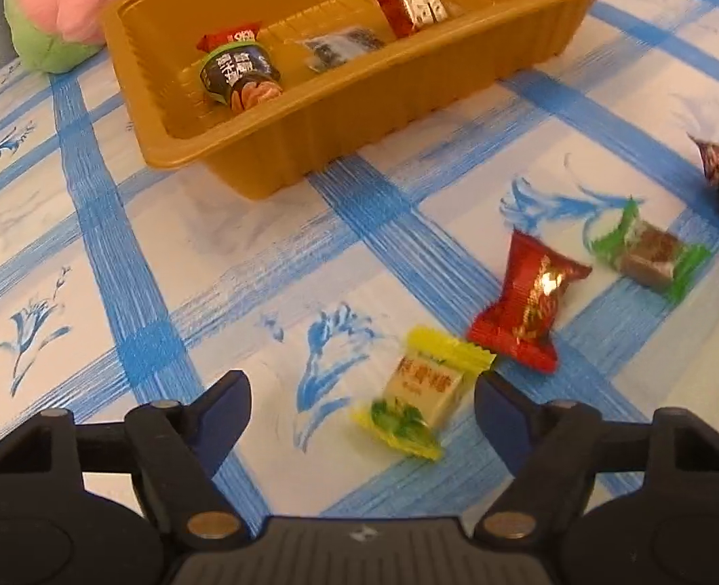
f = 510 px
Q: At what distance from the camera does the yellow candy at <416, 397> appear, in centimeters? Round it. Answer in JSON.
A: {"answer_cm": 16}
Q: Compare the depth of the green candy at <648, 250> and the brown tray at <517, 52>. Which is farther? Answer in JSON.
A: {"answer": "brown tray"}
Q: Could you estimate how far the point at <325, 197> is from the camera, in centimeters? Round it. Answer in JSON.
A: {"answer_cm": 23}
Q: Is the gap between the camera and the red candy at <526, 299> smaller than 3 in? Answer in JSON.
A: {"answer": false}
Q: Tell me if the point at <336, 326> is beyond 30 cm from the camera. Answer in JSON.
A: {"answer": false}
